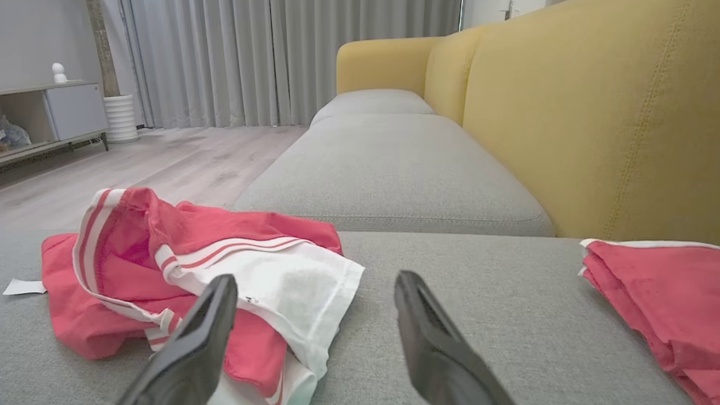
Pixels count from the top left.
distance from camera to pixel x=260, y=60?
~3579 mm.
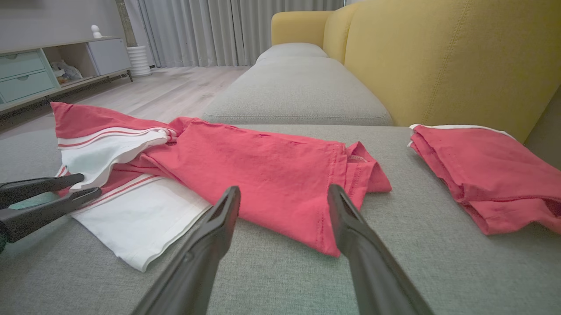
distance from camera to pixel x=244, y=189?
~211 mm.
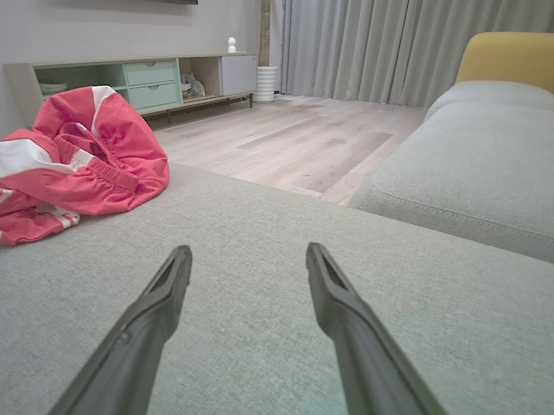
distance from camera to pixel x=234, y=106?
~3009 mm.
